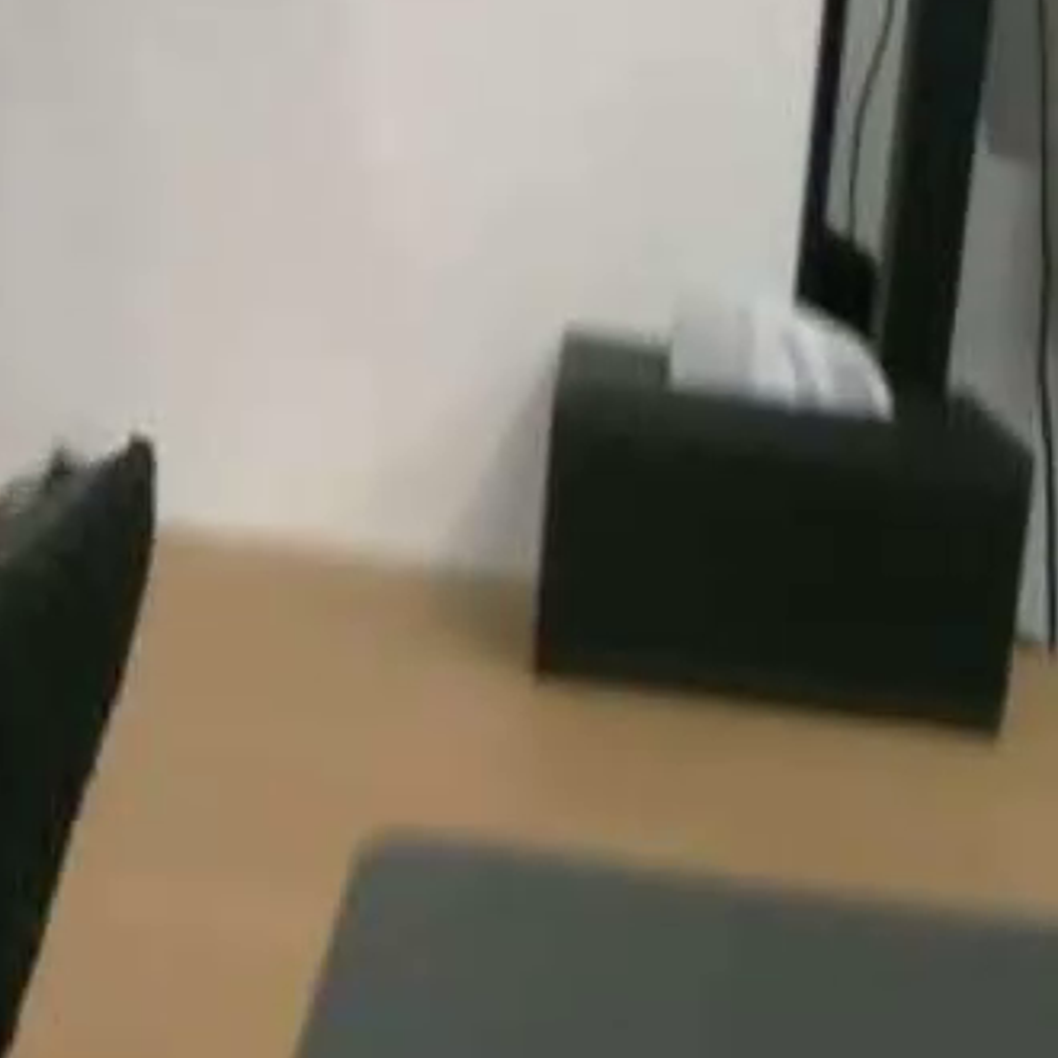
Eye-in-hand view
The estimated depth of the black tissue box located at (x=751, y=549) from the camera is 65.1 cm.
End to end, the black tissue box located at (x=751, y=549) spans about 20.0 cm.
